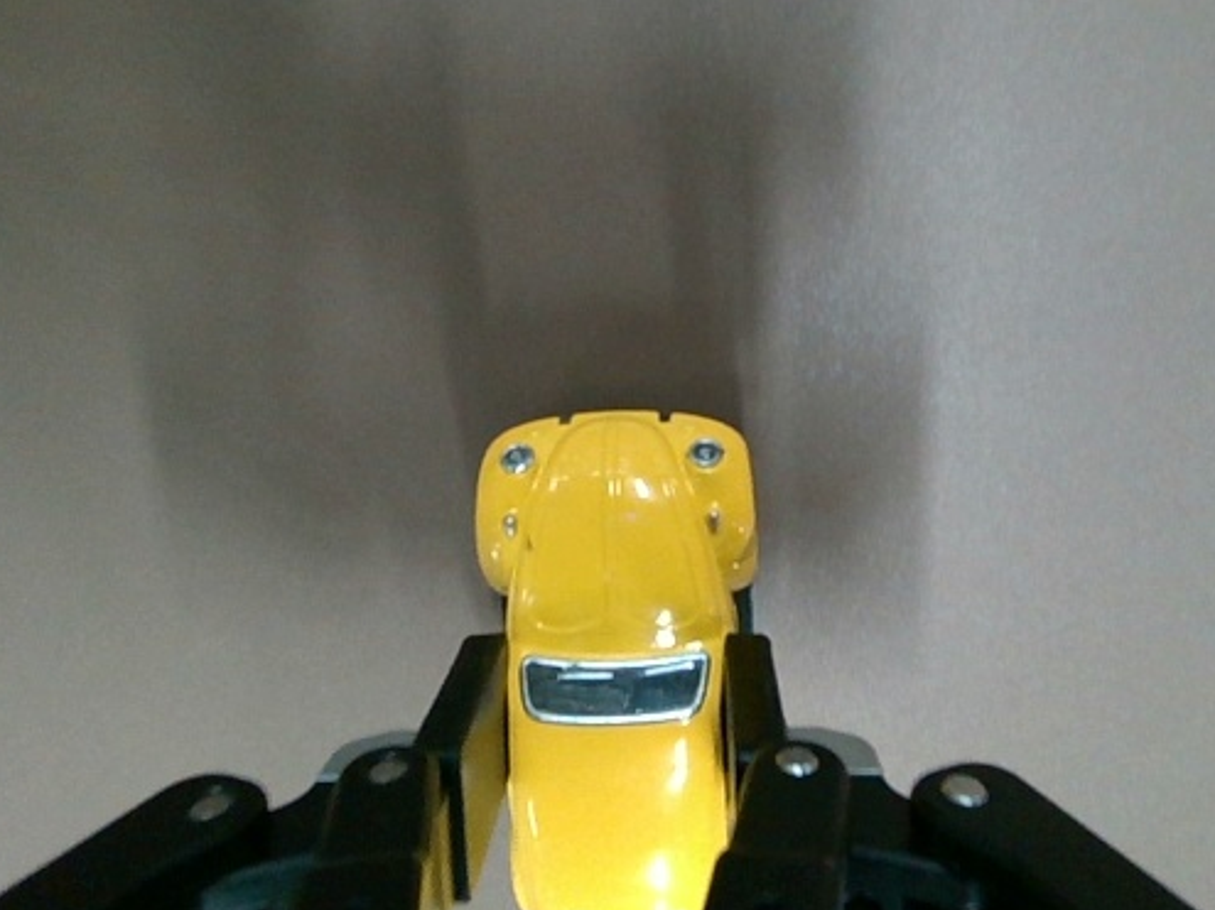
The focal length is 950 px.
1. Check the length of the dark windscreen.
About 1.0 in
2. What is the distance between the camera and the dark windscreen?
About 5.4 in
